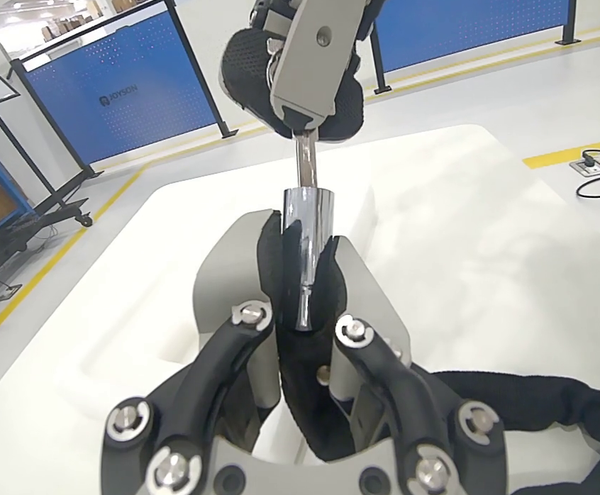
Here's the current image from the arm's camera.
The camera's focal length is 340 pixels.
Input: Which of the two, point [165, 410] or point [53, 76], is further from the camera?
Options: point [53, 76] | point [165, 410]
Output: point [53, 76]
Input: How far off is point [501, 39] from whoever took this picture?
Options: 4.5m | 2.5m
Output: 2.5m
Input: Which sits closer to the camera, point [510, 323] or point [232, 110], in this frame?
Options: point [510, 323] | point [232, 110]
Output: point [510, 323]
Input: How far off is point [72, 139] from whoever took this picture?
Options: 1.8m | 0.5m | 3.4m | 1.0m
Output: 3.4m
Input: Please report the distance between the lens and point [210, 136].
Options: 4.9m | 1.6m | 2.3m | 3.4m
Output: 3.4m
